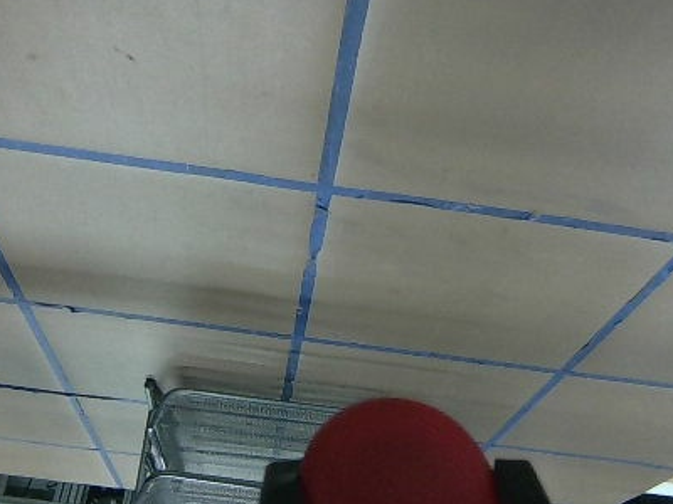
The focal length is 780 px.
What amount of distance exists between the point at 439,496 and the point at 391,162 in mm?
330

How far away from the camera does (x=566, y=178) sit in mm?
453

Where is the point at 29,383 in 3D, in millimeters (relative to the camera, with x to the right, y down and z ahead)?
(-338, 145, 865)

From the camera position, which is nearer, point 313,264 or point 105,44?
point 105,44

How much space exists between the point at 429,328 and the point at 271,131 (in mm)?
270

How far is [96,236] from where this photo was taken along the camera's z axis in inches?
22.10

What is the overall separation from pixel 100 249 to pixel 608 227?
14.07 inches

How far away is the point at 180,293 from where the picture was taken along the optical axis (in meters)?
0.63

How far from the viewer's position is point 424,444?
14.4cm

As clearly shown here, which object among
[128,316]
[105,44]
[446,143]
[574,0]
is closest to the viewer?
[574,0]

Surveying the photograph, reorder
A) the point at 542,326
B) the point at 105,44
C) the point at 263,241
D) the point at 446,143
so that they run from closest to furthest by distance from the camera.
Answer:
the point at 105,44 → the point at 446,143 → the point at 263,241 → the point at 542,326

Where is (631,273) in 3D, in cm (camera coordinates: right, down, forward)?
(20.3, 1.4, 53.9)

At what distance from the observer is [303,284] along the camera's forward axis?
59.8cm

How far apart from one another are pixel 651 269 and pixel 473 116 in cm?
20.5

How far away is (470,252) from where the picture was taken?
1.758ft

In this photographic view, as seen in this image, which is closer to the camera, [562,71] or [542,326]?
[562,71]

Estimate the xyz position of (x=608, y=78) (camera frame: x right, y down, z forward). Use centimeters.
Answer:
(13.3, -8.5, 37.9)

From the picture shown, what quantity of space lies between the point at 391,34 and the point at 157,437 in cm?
59.3

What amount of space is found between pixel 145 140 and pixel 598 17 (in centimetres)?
25.8

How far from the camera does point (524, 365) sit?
0.70 m

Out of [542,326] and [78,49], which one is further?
[542,326]

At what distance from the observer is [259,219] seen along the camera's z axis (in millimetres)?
523

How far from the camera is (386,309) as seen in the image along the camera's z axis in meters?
0.62
